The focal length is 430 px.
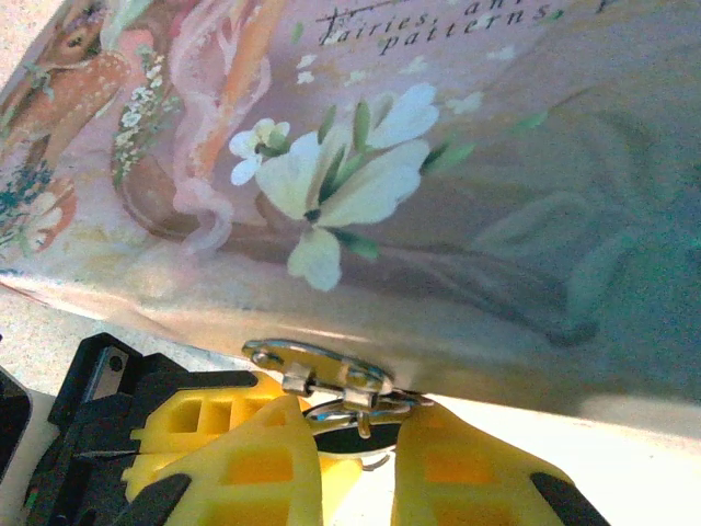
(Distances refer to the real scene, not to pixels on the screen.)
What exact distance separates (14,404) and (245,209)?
0.098 meters

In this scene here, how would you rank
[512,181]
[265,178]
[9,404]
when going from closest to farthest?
[512,181], [265,178], [9,404]

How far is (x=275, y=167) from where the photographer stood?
87 mm

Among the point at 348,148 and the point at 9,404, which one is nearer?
the point at 348,148

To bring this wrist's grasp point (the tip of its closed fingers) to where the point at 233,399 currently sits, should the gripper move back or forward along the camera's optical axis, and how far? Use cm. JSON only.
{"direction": "forward", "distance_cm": 4.3}

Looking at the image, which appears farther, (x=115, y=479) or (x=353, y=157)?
(x=115, y=479)

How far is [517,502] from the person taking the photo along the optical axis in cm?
5.6

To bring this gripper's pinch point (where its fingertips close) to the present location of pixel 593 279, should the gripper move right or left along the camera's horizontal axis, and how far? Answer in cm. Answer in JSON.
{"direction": "right", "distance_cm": 2.9}

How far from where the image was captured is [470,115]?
0.225 feet

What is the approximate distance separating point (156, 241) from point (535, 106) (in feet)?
0.263

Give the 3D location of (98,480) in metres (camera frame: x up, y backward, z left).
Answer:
(-0.064, -0.128, 0.076)

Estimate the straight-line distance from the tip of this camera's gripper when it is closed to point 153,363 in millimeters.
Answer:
120

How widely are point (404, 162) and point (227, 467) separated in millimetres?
56

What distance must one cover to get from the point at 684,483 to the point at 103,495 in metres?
0.210

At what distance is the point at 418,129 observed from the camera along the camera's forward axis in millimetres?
73

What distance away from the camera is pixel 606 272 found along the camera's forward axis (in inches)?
2.09

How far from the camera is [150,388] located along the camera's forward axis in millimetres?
142

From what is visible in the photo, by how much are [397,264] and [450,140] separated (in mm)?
22

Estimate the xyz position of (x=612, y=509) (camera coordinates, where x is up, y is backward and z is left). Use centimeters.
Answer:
(-10.3, -18.2, -11.2)

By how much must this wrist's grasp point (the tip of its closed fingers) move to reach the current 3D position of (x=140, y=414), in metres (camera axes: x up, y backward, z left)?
(-0.012, -0.043, 0.069)

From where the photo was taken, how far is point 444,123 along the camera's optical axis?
71 millimetres

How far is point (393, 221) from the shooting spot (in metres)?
0.069

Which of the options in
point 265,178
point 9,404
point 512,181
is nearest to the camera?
point 512,181

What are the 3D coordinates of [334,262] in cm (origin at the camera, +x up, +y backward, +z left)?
(0.1, -7.1, 0.3)

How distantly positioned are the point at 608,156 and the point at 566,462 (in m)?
0.177

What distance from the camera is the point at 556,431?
18.9 centimetres
